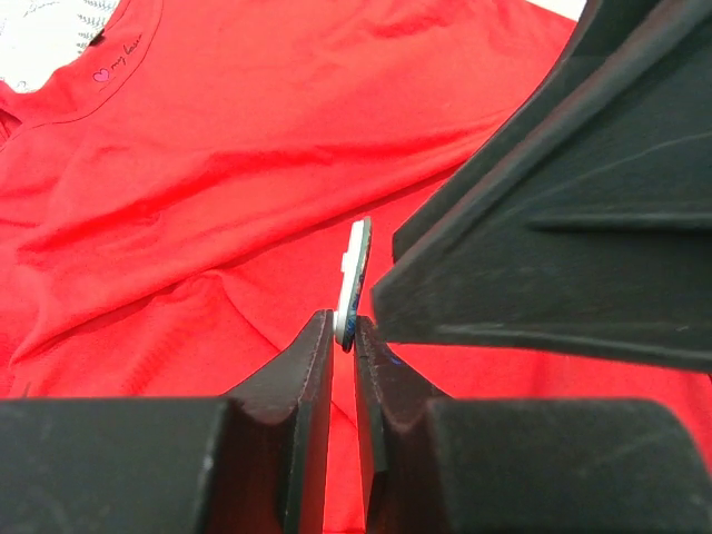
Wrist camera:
Prompt: how far away is the spot at column 392, row 129 from the spot at column 139, row 426
[m] Leave out the unit.
Response: 0.341

Prompt: Please tell me the depth of the spot at column 297, row 377 as seen from the camera. [m] Leave out the unit.
Response: 0.090

Prompt: Farther one, the spot at column 706, row 317 or the spot at column 53, row 33?
Response: spot at column 53, row 33

Prompt: which of the spot at column 407, row 394 and the spot at column 392, row 129 does the camera see from farther away
Response: spot at column 392, row 129

Prompt: The spot at column 139, row 426 is how far from the camera in m? Leave out the unit.
Response: 0.033

Prompt: Give me the range from the camera to the spot at column 409, row 244. [m] Leave out the unit.
Response: 0.141

